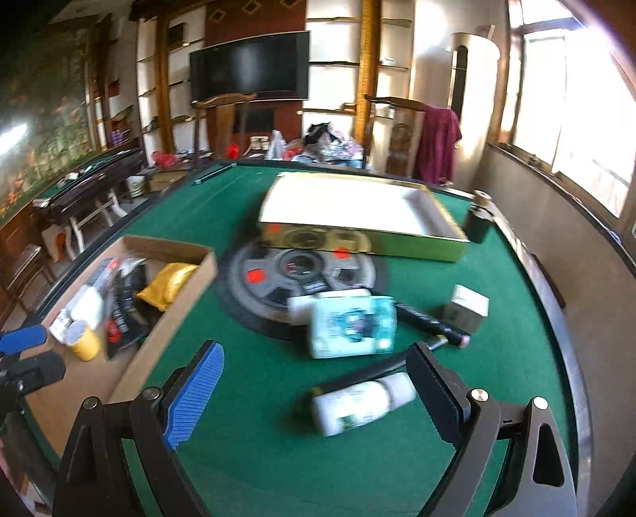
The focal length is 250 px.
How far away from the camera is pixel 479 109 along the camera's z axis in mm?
1171

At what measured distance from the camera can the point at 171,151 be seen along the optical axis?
2278mm

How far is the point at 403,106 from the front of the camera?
0.950 metres

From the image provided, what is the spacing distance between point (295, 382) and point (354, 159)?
187.9 cm

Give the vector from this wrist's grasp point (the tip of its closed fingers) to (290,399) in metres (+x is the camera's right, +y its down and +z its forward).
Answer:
(-0.022, 0.073, 0.064)

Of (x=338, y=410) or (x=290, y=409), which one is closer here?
(x=338, y=410)

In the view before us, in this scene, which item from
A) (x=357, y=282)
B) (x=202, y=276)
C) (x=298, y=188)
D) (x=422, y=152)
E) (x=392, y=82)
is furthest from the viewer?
(x=392, y=82)

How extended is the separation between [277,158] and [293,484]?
2.007 meters

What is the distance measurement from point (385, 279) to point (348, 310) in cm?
11.8

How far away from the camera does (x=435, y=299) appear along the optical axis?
0.288 metres

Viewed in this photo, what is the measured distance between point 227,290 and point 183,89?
2.855 meters

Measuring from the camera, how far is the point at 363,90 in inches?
62.99

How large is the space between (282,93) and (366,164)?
1.212 meters

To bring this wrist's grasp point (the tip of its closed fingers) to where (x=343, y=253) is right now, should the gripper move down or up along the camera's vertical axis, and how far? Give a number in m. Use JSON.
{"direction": "up", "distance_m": 0.068}

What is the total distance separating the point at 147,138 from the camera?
7.018 feet

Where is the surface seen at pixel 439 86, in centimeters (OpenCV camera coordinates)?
(102.0, -152.9, 134.1)

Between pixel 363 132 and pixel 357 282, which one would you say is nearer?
pixel 357 282

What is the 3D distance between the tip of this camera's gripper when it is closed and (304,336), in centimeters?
11.8

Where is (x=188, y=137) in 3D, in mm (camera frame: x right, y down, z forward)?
(-1456, -1588, 2224)

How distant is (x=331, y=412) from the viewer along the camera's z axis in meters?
0.156

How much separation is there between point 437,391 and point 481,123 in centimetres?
204.6

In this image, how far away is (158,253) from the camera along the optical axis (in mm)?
309

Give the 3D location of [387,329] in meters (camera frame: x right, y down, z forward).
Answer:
(0.069, 0.051, 0.219)

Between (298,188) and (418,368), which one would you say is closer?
(418,368)

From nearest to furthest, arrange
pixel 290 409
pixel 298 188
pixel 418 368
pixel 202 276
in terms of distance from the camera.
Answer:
pixel 418 368
pixel 290 409
pixel 202 276
pixel 298 188

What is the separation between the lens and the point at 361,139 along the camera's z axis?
190.7cm

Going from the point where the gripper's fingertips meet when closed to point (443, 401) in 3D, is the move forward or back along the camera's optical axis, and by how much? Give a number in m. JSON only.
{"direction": "back", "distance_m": 0.060}
